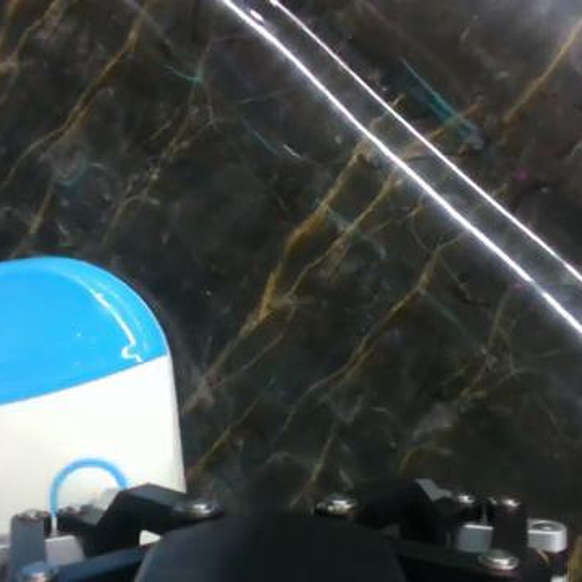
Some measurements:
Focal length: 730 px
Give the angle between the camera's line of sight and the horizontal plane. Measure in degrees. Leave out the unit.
85

